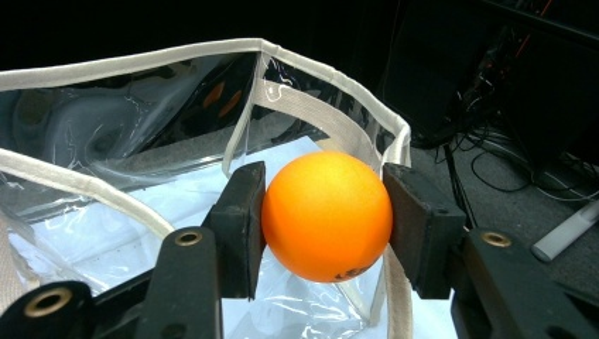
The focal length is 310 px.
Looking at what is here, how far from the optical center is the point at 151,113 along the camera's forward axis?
0.245 m

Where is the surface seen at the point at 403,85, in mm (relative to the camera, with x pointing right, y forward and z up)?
(501, 1470, 401)

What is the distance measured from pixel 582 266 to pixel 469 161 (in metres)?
0.592

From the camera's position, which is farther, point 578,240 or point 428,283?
point 578,240

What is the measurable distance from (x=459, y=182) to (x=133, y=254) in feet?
4.620

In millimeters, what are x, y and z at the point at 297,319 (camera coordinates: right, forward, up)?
(-1, 283, -140)

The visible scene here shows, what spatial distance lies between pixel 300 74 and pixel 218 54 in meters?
0.072

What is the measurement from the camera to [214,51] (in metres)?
0.250

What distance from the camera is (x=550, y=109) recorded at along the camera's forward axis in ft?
4.327

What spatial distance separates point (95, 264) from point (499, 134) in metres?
1.943

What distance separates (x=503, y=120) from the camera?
167.5 centimetres

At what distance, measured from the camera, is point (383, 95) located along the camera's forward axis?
1.543 metres

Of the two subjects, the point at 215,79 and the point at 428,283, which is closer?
the point at 428,283

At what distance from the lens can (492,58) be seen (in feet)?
4.932

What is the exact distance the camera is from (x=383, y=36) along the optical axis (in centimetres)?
128.1

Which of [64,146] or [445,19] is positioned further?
[445,19]

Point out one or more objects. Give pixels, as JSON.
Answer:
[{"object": "orange ball", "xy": [325, 215]}]

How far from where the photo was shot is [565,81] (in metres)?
1.238
